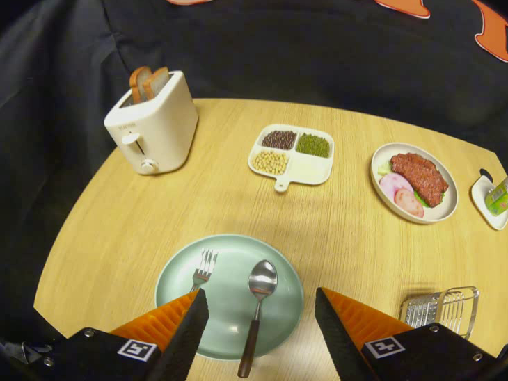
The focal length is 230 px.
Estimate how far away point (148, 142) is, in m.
0.380
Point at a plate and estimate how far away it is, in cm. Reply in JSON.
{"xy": [439, 213], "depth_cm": 34.3}
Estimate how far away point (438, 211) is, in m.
0.349
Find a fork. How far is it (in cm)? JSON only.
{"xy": [207, 255], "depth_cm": 34.6}
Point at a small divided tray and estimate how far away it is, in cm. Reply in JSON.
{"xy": [309, 168], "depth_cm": 44.1}
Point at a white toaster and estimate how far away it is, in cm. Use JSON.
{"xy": [152, 126], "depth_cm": 35.4}
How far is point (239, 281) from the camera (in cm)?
32.3
